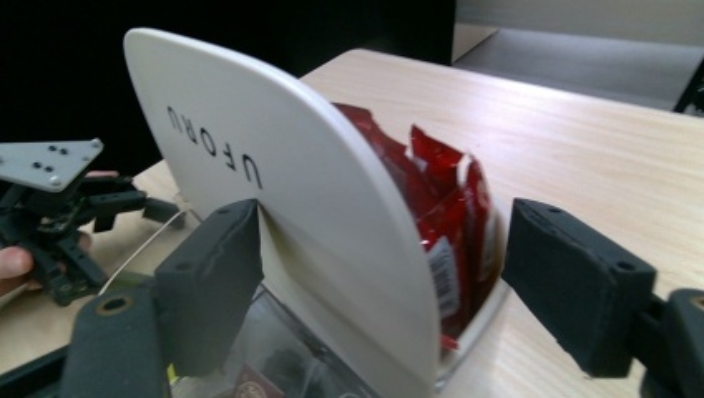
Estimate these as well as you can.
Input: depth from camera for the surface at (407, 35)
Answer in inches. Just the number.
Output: 47.4
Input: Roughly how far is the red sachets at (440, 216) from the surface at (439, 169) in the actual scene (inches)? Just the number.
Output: 1.0
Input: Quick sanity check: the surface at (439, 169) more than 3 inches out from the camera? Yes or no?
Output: Yes.
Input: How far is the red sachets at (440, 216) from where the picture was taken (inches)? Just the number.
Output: 4.2
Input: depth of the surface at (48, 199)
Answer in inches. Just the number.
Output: 10.4
